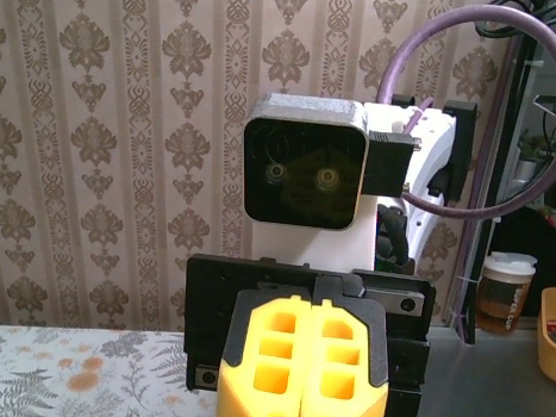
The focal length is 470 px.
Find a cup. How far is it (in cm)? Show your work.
Pixel: (507, 271)
Edges: (493, 331), (513, 254)
Size in pixels = √((513 - 493)² + (331 - 254)²) = 80 px
True size ≈ 14.3 cm
Distance from the camera = focal length · true size / size in pixels = 470 · 14.3 / 80 = 84.0 cm
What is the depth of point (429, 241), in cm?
80.2
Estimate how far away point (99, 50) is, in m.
0.647
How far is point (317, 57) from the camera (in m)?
0.664
